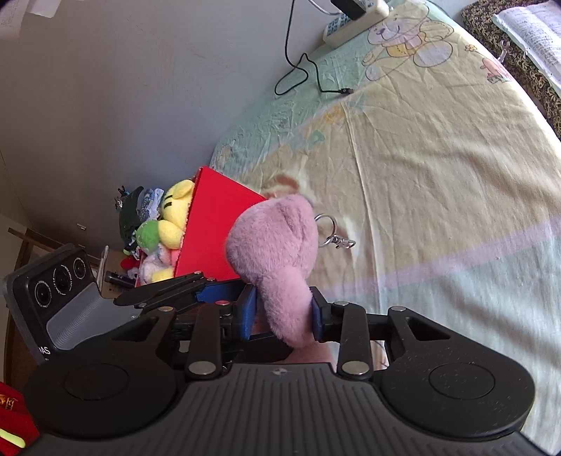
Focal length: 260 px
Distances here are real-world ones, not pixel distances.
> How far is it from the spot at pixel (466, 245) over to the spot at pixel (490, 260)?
1.0 inches
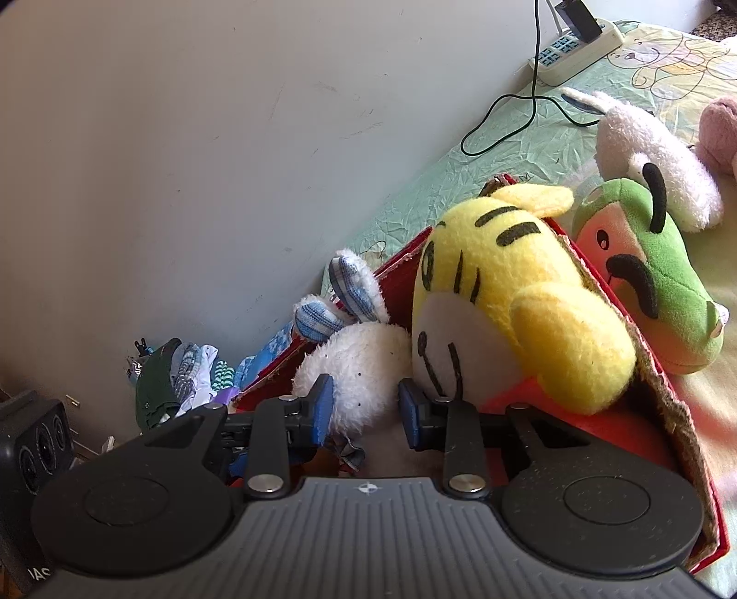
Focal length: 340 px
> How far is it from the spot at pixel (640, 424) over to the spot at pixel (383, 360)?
4.2 inches
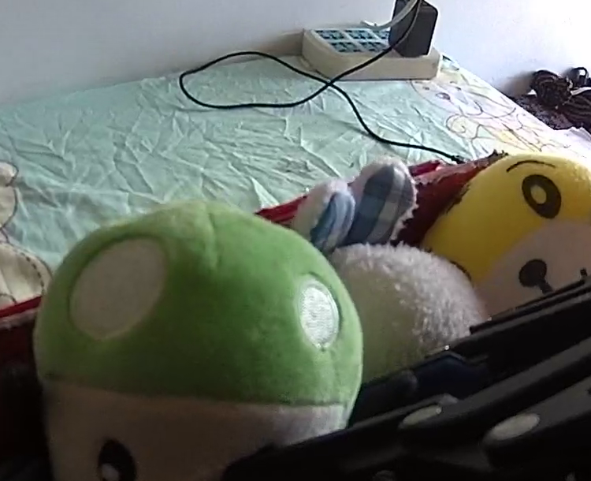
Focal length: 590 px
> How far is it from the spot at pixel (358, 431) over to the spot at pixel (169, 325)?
1.7 inches
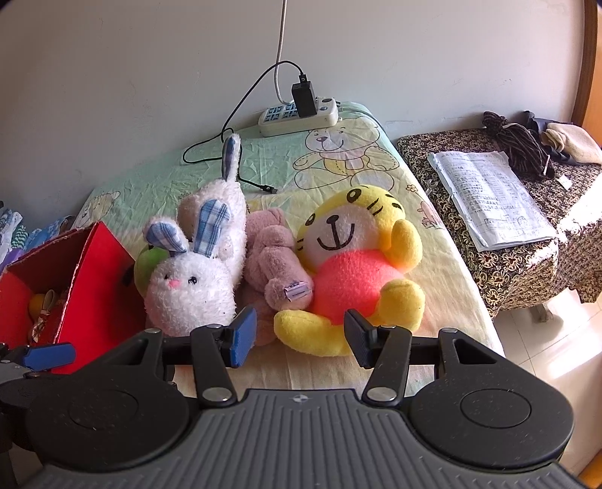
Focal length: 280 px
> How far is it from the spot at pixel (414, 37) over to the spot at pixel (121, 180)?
31.6 inches
